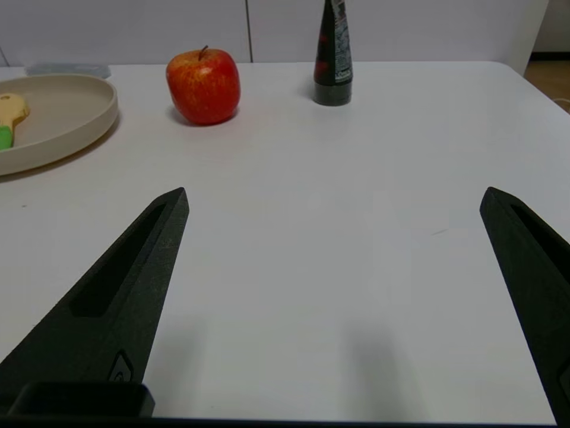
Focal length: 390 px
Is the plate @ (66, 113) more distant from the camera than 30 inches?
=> No.
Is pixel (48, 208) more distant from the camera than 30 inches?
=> No.
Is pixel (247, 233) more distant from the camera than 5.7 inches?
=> Yes.
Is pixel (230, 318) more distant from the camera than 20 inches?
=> No.
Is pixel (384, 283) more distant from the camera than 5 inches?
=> Yes.
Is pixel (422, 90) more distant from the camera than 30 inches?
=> No.
